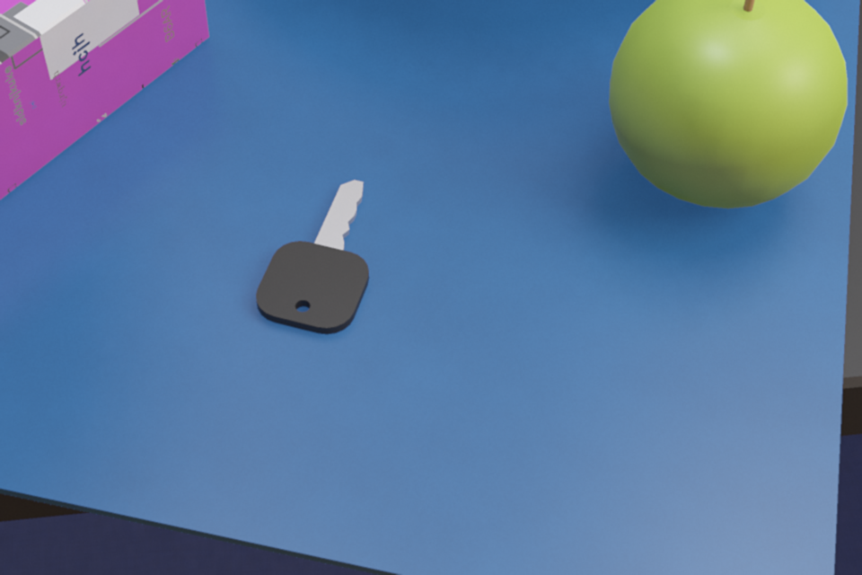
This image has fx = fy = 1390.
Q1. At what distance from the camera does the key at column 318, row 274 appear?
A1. ~0.368 m

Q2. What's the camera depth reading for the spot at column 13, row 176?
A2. ~0.385 m

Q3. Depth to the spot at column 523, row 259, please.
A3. ~0.377 m

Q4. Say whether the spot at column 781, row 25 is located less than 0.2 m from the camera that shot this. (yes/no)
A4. no

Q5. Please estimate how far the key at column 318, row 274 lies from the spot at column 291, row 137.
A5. ~0.055 m

